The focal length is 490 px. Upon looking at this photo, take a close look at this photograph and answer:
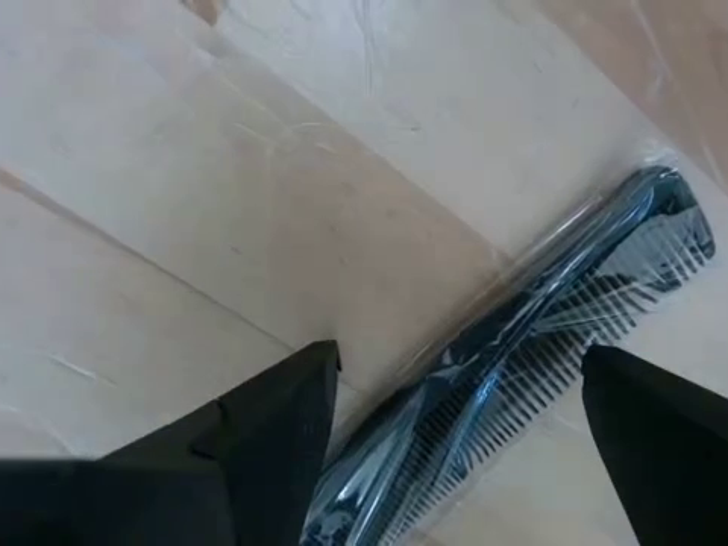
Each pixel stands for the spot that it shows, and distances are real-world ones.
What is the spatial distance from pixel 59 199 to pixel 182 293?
0.024 m

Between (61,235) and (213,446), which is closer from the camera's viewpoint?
(213,446)

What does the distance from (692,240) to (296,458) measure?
91 mm

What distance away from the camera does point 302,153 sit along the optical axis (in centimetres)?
8.8

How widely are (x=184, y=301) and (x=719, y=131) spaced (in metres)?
0.112

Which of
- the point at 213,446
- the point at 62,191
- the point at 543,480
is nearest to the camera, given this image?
the point at 213,446

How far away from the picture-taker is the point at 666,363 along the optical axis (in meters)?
0.107

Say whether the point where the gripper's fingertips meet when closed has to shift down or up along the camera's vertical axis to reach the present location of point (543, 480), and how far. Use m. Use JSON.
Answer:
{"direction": "down", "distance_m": 0.029}

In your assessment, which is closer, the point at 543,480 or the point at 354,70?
the point at 354,70

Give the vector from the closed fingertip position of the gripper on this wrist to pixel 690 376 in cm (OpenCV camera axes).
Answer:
(5.6, 0.6, 0.1)

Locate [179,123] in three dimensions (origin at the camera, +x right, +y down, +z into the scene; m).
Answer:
(-0.030, -0.025, 0.085)

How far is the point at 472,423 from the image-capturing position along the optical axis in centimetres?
10.1

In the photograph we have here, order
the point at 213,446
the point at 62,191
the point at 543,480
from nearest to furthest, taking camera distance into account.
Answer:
1. the point at 213,446
2. the point at 62,191
3. the point at 543,480

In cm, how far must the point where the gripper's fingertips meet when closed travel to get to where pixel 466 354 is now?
1.1

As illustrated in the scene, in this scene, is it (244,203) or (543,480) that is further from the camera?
(543,480)

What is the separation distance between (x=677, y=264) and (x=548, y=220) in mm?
32

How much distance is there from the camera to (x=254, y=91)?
85mm

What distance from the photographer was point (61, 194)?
0.085 meters

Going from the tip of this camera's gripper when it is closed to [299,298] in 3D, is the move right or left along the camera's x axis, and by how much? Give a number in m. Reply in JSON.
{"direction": "left", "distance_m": 0.033}

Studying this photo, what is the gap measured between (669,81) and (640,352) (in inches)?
2.28

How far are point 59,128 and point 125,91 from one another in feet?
0.039

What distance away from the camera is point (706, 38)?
0.090 meters

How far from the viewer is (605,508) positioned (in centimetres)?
11.5

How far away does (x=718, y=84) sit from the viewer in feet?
0.304

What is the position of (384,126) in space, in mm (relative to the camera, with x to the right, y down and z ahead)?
(4, -26, 88)

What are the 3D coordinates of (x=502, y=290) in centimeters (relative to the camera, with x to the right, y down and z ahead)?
(2.8, 0.4, 9.8)

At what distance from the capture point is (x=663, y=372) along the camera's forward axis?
8.2 centimetres
